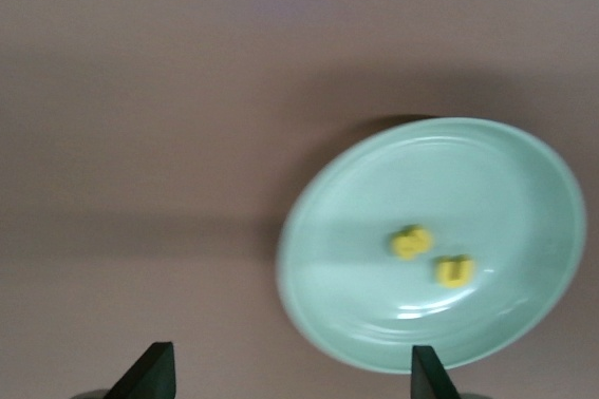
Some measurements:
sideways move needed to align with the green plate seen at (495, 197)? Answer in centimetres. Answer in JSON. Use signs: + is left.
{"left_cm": -12.7}
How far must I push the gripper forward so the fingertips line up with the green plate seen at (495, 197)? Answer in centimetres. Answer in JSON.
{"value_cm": 11.4}
